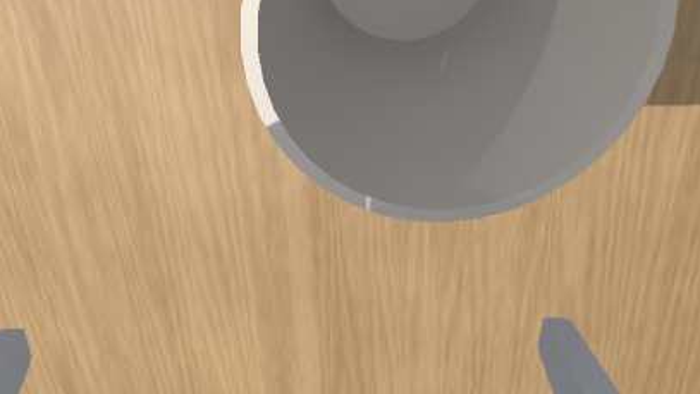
* **camera range to the spot at (233,97):** 209 mm
* **nearer of the cup at (456,31) and the spot at (387,319):** the cup at (456,31)
* **line length the spot at (387,319) to the spot at (258,143):** 84 mm
* **the spot at (258,143) distance from viewpoint:** 217 mm
